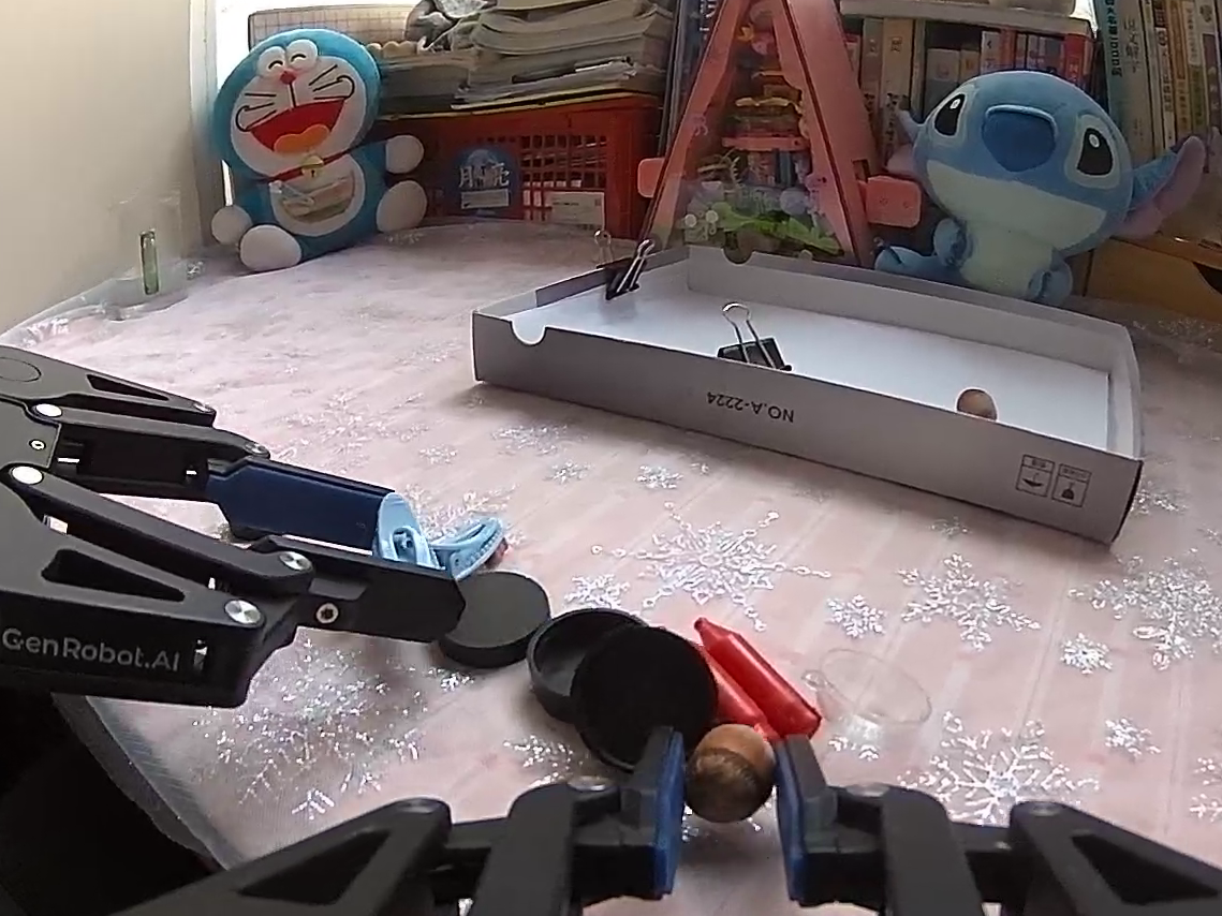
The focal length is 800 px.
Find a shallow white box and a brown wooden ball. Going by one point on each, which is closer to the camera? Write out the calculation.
Shallow white box: at (845, 411), depth ≈ 29.8 cm
Brown wooden ball: at (730, 771), depth ≈ 13.8 cm
Compare the depths: 13.8 < 29.8
Answer: brown wooden ball
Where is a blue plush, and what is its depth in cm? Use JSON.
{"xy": [1022, 186], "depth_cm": 43.2}
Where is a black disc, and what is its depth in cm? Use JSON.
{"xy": [497, 615], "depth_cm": 21.2}
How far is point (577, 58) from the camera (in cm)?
60.0
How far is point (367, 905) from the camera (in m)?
0.063
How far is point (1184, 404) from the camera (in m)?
0.419
